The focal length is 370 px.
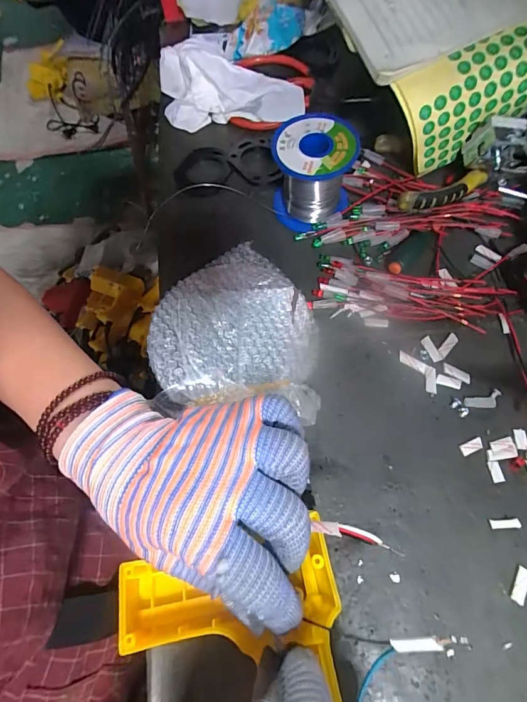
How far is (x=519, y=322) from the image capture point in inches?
11.30

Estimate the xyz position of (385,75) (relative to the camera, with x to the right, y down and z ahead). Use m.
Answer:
(0.092, -0.207, 0.281)

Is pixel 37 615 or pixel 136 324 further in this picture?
pixel 136 324

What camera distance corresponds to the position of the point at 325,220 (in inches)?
12.82

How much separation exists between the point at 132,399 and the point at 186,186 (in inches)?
8.65

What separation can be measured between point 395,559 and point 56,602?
20.7 cm

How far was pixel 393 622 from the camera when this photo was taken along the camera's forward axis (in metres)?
0.221

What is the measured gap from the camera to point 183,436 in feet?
0.605

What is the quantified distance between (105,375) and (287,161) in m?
0.202

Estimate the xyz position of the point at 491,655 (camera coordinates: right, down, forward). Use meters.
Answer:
(0.130, 0.174, 0.214)

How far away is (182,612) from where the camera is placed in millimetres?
217

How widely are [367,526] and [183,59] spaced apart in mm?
454

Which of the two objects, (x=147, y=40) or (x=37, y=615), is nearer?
(x=37, y=615)

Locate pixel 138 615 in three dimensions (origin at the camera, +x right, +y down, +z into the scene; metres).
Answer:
(-0.072, 0.153, 0.216)

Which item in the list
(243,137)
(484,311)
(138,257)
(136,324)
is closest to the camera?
(484,311)

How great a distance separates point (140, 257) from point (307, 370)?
0.920 metres

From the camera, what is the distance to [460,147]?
0.324 metres

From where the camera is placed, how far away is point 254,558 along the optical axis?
0.156 metres

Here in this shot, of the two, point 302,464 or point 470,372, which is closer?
point 302,464

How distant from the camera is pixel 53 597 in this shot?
22.1 cm

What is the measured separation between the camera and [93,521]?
0.292 meters

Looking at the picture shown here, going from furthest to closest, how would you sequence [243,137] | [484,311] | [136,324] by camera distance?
[136,324], [243,137], [484,311]

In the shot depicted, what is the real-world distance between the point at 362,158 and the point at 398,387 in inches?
8.70
